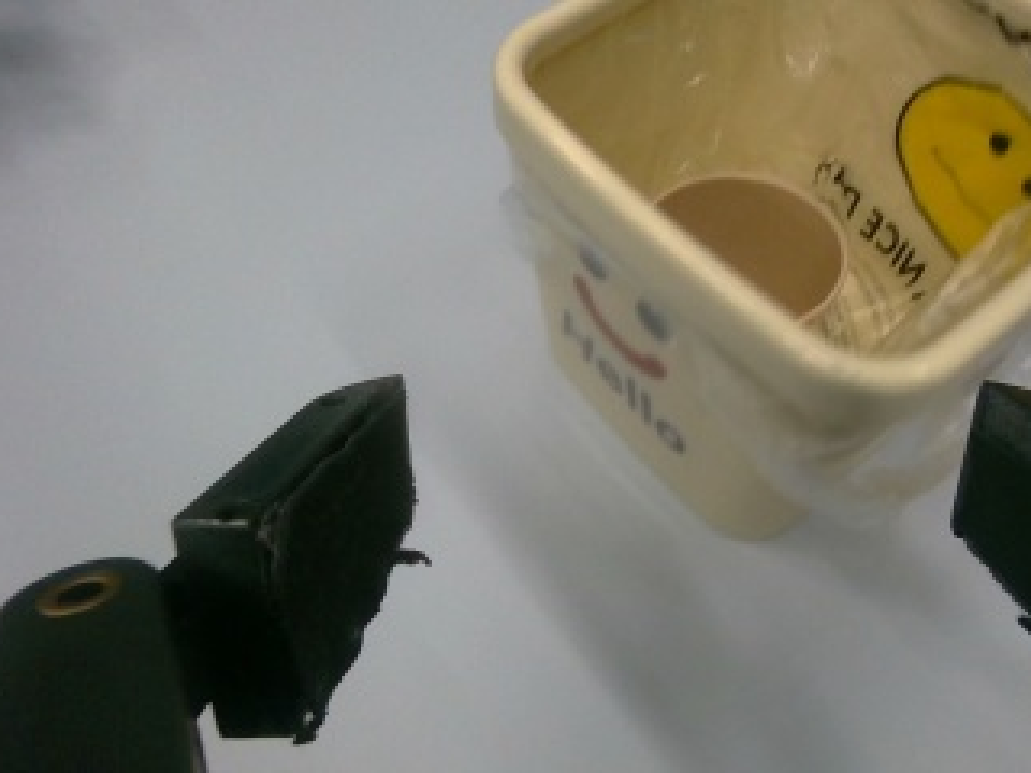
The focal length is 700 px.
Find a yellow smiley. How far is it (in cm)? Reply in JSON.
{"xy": [984, 156], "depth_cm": 25.5}
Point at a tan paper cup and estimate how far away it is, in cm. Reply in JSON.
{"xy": [758, 223], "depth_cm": 27.0}
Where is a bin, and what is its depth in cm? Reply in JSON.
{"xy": [658, 91], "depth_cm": 26.0}
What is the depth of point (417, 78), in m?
0.408
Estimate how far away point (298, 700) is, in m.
0.069
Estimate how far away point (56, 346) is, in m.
0.312
